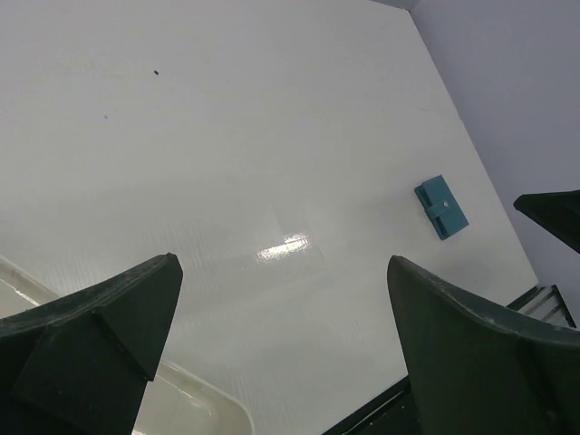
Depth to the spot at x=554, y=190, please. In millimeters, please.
740 mm

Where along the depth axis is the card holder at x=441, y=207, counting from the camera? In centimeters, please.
61.3 cm

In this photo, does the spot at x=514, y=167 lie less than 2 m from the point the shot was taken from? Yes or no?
yes

